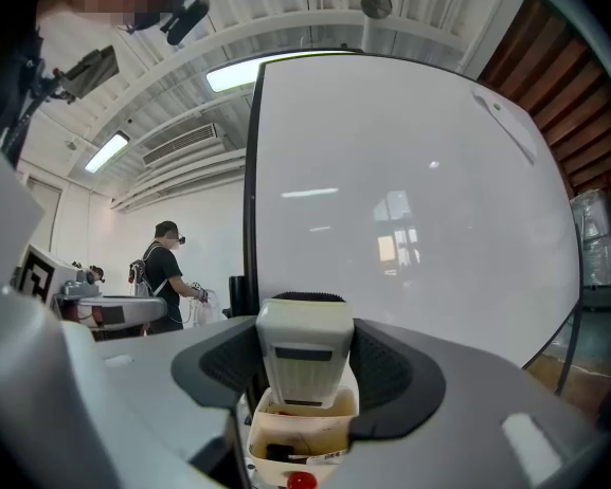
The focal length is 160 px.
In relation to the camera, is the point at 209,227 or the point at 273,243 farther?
the point at 209,227

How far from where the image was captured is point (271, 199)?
0.222 meters

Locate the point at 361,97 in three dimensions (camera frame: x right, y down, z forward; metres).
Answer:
(0.111, -0.289, 0.236)

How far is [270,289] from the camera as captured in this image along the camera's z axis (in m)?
0.206

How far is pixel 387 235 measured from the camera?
0.202 m

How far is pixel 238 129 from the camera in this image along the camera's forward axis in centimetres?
163.3

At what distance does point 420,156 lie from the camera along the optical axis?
0.211 meters

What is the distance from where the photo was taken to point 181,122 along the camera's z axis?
131.6cm

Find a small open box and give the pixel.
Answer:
[302,437]

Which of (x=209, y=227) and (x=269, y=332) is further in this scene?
(x=209, y=227)

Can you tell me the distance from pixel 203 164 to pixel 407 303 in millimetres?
2407

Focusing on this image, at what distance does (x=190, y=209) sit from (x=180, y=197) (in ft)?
1.251

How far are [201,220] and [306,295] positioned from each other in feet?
8.648

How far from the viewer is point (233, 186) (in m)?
2.196

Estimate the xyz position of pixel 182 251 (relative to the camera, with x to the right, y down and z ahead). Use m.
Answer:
(-1.918, 0.118, 2.146)

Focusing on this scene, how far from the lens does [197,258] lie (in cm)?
209.8

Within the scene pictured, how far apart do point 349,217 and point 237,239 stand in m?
2.108

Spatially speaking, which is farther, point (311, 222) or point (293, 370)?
point (311, 222)
